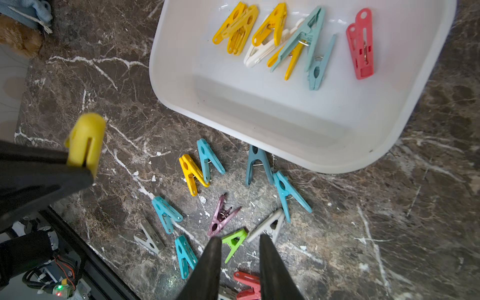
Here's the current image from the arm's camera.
Were the wrist camera rolled upside down about its lens axis, would the yellow clothespin at x=85, y=140 show up to the right or left of the green clothespin at x=233, y=241?
=> Right
If the yellow clothespin at x=85, y=140 and the green clothespin at x=233, y=241 traded places, would the yellow clothespin at x=85, y=140 then be on the right or left of the green clothespin at x=233, y=241 in the photo?
=> Right
